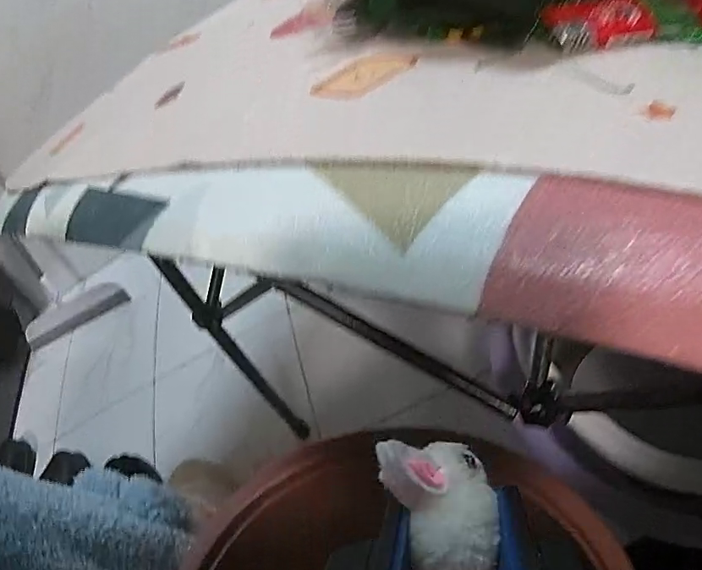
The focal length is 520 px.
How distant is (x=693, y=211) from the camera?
10.8 centimetres

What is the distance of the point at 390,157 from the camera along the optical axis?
0.169 metres

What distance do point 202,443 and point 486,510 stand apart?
76.7cm

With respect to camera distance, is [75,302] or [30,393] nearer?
[30,393]

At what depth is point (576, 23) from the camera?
18.3 cm

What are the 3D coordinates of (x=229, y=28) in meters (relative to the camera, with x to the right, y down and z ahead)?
(-0.139, -0.275, 0.499)

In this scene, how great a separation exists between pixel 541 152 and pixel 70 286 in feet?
4.808

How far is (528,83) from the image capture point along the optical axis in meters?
0.179

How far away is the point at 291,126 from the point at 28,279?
54.45 inches

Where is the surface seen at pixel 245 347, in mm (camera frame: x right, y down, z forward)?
(-188, 104, 906)

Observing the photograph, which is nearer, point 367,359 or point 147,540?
point 147,540

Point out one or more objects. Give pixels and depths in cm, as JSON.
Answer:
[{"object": "small white plush toy", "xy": [446, 526], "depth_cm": 9.8}]

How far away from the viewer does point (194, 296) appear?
54.8 centimetres

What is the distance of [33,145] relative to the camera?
1.135 m

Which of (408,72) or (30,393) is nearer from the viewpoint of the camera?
(408,72)

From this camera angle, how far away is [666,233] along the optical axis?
0.108 m

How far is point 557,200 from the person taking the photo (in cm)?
12.8

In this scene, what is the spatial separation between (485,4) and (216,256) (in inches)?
5.73
